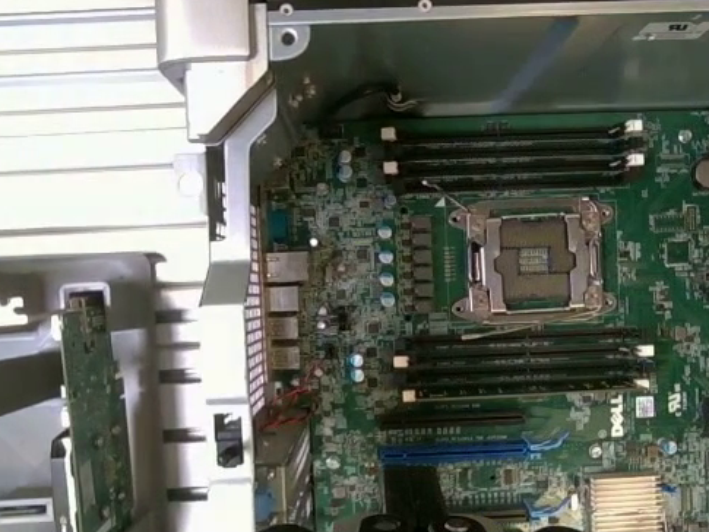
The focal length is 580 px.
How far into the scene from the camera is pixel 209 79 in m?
0.216

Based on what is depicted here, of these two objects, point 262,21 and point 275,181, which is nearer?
point 262,21

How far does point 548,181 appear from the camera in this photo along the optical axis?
356 millimetres

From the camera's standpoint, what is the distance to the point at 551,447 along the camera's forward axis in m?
0.344

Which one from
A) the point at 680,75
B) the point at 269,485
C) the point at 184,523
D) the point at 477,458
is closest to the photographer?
the point at 269,485

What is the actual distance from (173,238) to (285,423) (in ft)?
0.490

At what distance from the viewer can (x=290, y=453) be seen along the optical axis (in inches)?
10.54

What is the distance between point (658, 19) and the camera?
237mm

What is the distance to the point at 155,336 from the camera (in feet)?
1.245

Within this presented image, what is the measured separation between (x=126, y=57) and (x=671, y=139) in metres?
0.353

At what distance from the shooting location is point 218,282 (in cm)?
21.6

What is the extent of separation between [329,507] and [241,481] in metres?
0.164

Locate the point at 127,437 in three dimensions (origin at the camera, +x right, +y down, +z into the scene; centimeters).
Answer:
(-14.3, 10.8, 35.9)

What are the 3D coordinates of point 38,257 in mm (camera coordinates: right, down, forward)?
(-207, -5, 382)

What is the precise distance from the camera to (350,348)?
1.161 feet

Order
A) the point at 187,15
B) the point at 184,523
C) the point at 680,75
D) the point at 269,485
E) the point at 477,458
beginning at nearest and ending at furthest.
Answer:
the point at 187,15
the point at 269,485
the point at 680,75
the point at 477,458
the point at 184,523

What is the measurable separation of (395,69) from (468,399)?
196 millimetres

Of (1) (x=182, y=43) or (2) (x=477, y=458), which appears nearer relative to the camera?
(1) (x=182, y=43)

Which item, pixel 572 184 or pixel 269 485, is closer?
pixel 269 485

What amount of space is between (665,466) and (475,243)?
0.609 feet

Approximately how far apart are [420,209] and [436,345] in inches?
3.30

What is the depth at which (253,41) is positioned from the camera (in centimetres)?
21.5

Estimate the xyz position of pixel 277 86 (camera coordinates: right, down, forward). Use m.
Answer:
(-0.030, -0.070, 0.231)
